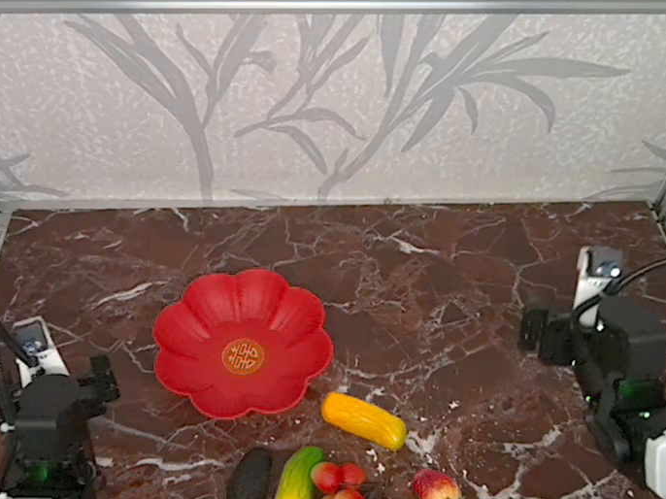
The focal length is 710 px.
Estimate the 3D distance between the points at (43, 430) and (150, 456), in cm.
30.1
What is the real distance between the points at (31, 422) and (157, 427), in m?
0.323
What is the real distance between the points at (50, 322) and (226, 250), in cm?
29.7
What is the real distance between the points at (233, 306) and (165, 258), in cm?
16.4
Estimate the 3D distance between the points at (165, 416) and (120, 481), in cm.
10.2
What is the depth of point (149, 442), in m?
0.960
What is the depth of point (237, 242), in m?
1.191
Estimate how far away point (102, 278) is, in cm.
114.1
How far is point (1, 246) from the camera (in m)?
1.193
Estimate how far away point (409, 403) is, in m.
0.998
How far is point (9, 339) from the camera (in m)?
0.733
